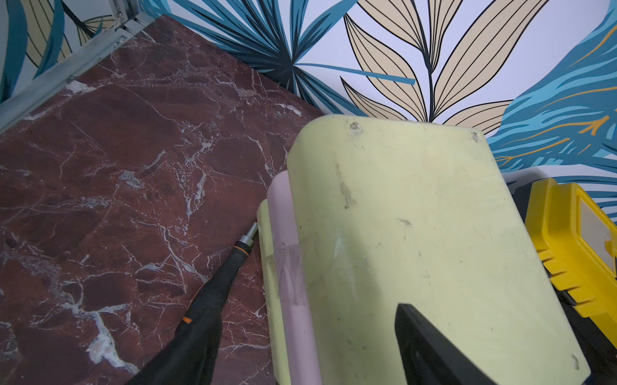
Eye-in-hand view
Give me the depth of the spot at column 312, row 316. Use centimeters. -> 13.3 centimeters.
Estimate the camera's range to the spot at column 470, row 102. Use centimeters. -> 38.1 centimeters.
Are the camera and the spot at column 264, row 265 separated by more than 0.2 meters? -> Yes.
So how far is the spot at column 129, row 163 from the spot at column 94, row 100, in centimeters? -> 10.5 centimeters.
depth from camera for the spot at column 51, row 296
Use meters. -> 0.227 meters.
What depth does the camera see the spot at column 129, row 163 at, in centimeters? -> 29.8 centimeters.
